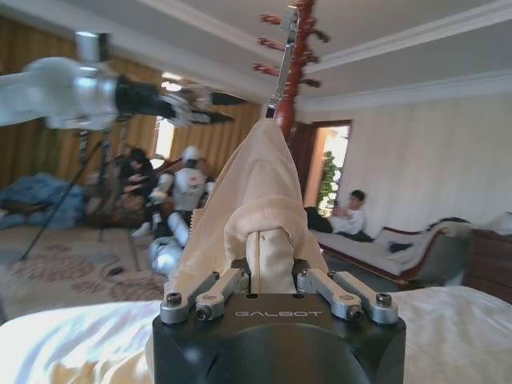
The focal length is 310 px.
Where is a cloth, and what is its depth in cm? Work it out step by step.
Pixel: (349, 224)
Edge pixels: (330, 222), (365, 222)
Apparent span = 365 - 330 = 35 px
Actual span ~ 49.5 cm
Distance from the camera = focal length * actual span / apparent span = 310 * 49.5 / 35 = 438.4 cm
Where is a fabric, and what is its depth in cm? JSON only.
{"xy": [459, 326], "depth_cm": 102.1}
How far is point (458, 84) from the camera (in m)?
3.590
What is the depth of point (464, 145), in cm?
343.3
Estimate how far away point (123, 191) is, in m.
3.690
